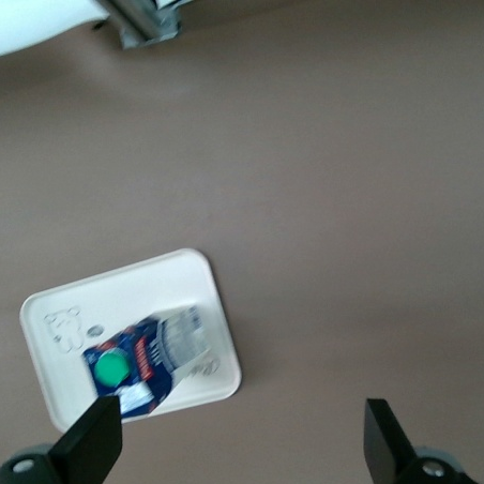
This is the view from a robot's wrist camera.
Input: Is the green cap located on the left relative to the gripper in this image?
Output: Yep
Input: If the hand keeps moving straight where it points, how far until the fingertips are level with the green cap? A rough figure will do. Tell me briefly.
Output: It's 0.24 m.
